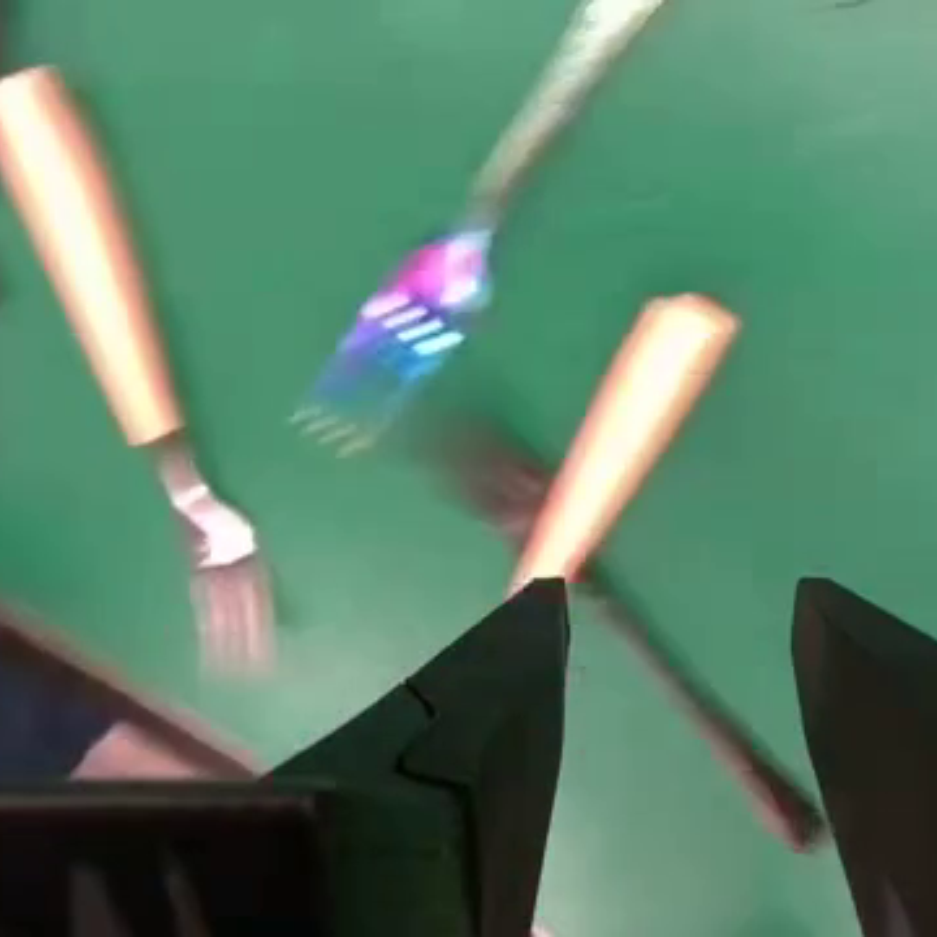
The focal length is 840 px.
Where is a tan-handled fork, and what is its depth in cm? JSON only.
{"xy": [22, 113], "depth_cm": 24.5}
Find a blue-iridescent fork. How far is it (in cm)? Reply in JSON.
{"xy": [404, 337], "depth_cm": 26.6}
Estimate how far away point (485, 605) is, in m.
0.299
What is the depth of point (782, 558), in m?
0.274
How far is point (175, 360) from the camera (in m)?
0.283
